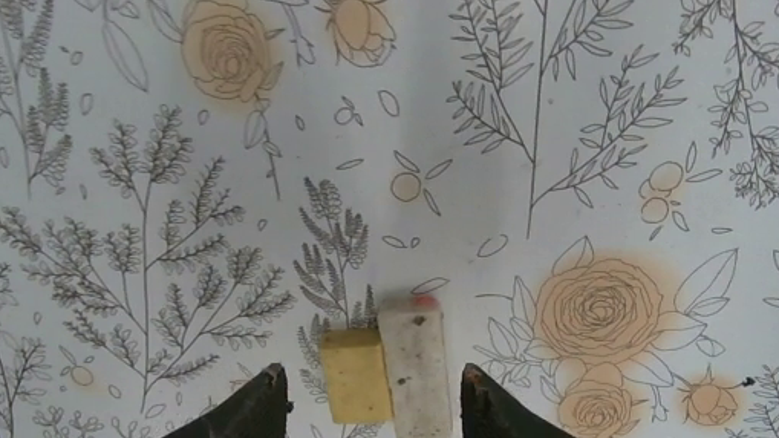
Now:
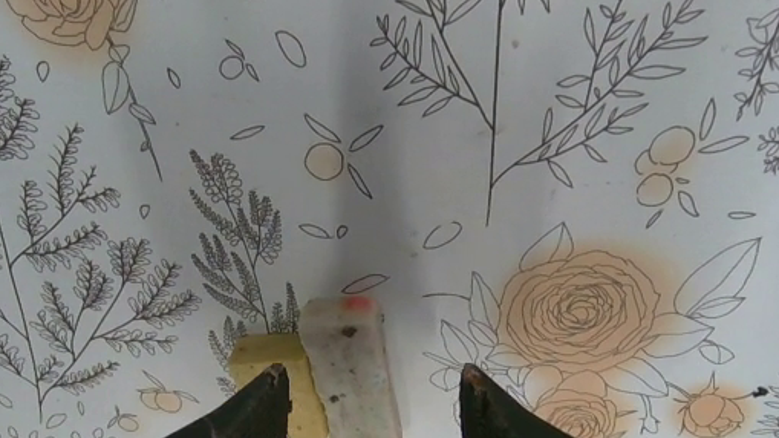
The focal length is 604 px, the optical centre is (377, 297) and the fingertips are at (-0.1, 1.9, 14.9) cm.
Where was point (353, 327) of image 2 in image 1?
[422, 317]
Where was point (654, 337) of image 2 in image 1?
[659, 332]
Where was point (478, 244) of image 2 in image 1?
[520, 253]
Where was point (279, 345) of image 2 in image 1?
[358, 336]
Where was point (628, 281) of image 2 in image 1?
[637, 284]
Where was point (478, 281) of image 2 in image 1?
[519, 283]
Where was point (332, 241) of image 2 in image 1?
[407, 250]
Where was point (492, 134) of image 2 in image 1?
[532, 166]
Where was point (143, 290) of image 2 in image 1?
[250, 290]
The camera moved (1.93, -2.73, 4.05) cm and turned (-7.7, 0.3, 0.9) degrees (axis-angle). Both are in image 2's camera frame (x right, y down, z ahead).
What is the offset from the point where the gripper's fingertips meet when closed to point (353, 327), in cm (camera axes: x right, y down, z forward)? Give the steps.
Same point in image 1: (422, 317)
Lens distortion: small
With the camera's turn undone = (422, 317) rotated by (7.7, -0.3, -0.9) degrees = (419, 235)
Shift in y = 235 − 327 = -92 px
Pixels from centre = 235 − 297 = -62 px
Depth = (focal length × move down − pixels from centre × move ahead) / shift = (604 × (-2.73) − (-62) × 4.05) / (-92) = (-1648.92 − (-251.1)) / (-92) = -1397.82 / (-92) = 15.2 cm
Right of the camera = (x − centre x) × depth / focal length = (353 − 377) × 15.2 / 604 = -0.6 cm
Down from the camera = (y − centre y) × depth / focal length = (327 − 297) × 15.2 / 604 = 0.8 cm
From the fingertips = (right, down, depth) − fingertips = (-0.6, 0.8, 15.2) − (-0.1, 1.9, 14.9) = (-0.5, -1.1, 0.3) cm
Between the fingers? maybe
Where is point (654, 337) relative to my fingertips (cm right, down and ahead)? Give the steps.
Same point in image 1: (659, 332)
Lens distortion: small
With the camera's turn undone = (659, 332) rotated by (7.7, -0.3, -0.9) degrees = (656, 246)
Shift in y = 246 − 337 = -91 px
Pixels from centre = 246 − 297 = -51 px
Depth = (focal length × move down − pixels from centre × move ahead) / shift = (604 × (-2.73) − (-51) × 4.05) / (-91) = (-1648.92 − (-206.55)) / (-91) = -1442.37 / (-91) = 15.9 cm
Right of the camera = (x − centre x) × depth / focal length = (654 − 377) × 15.9 / 604 = 7.3 cm
Down from the camera = (y − centre y) × depth / focal length = (337 − 297) × 15.9 / 604 = 1.1 cm
From the fingertips = (right, down, depth) − fingertips = (7.3, 1.1, 15.9) − (-0.1, 1.9, 14.9) = (7.4, -0.8, 1.0) cm
Between the fingers? no
